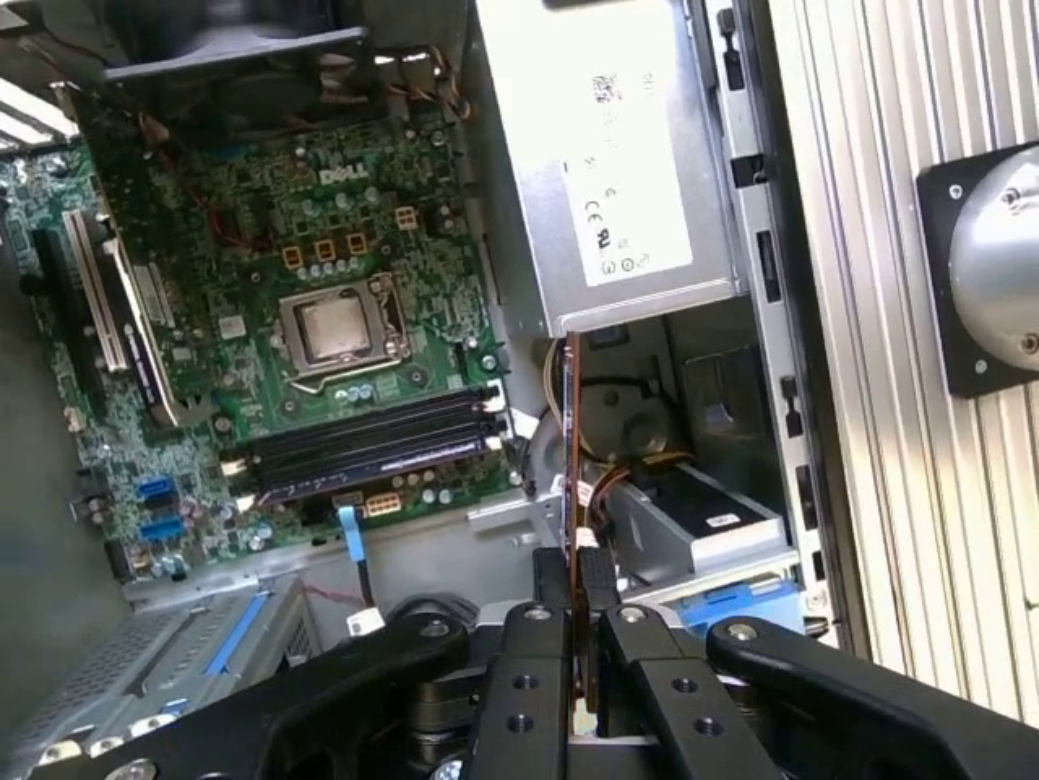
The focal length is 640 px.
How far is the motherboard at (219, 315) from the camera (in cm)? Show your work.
Real span ≈ 24.6 cm
Edge pixels: (47, 358), (475, 252)
Span in pixels = sqrt((475 - 47)^2 + (358 - 252)^2) = 441 px
Depth = focal length * real span / span in pixels = 640 * 24.6 / 441 = 35.7 cm
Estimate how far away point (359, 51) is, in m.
0.23
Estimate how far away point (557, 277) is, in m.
0.24
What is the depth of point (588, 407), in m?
0.40
